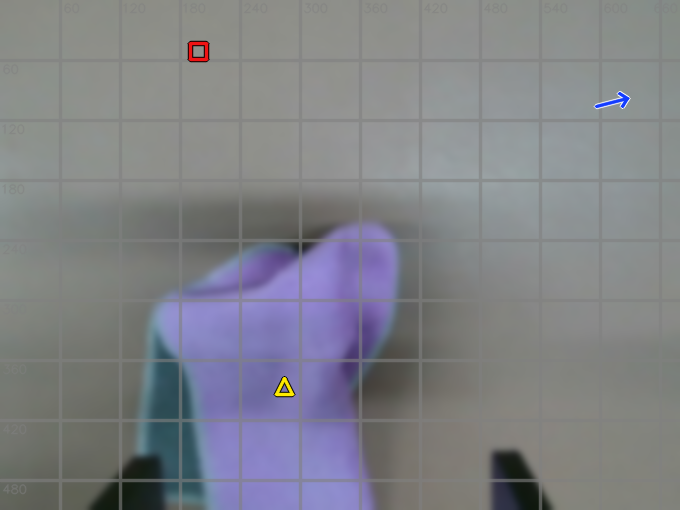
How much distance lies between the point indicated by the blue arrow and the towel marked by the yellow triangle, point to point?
23.4 centimetres
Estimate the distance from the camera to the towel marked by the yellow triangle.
29.4 centimetres
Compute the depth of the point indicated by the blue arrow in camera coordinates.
28.2 centimetres
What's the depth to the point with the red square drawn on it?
29.8 centimetres
